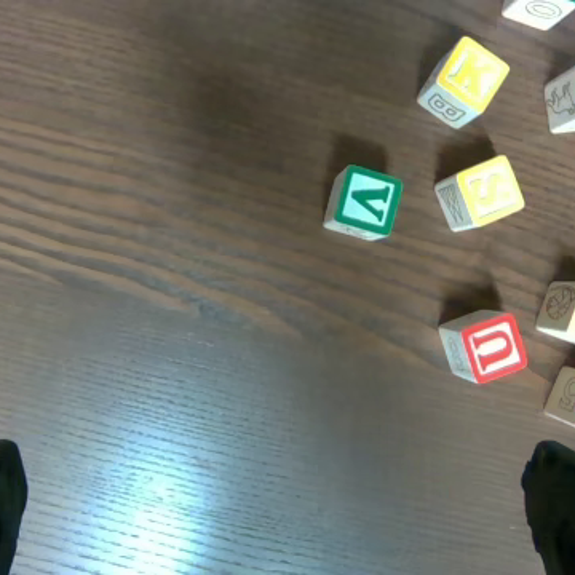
Question: Which way is the yellow block @ (475,72) from the gripper, left or right?
Answer: right

Question: Align with the pale block @ (364,200): left or right?
Answer: right

Question: Tell me the up/down offset of the yellow block @ (475,72) relative to the end effector's line of sight in the wrist image. Measure in inches. Digits only. Count down as positive.
Answer: -2.2

